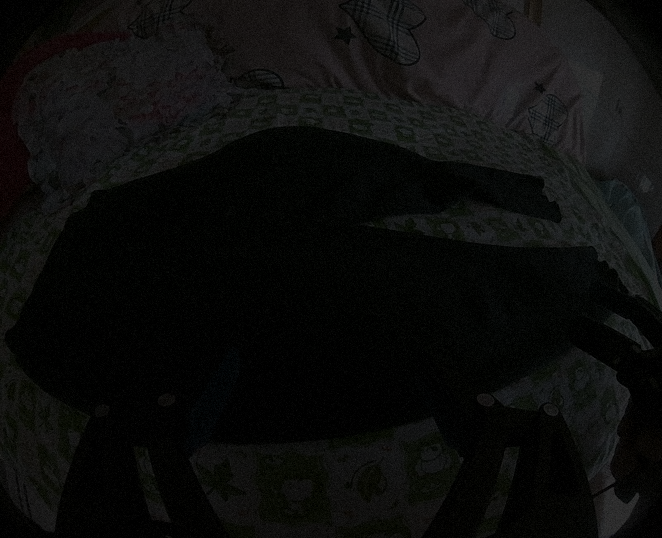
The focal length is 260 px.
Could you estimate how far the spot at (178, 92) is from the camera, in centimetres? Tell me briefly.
Relative to the camera, the spot at (178, 92) sits at a depth of 30cm.
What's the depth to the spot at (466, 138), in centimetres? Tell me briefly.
The camera sees the spot at (466, 138) at a depth of 40cm.
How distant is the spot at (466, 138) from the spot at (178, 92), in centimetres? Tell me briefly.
The estimated distance from the spot at (466, 138) to the spot at (178, 92) is 55cm.
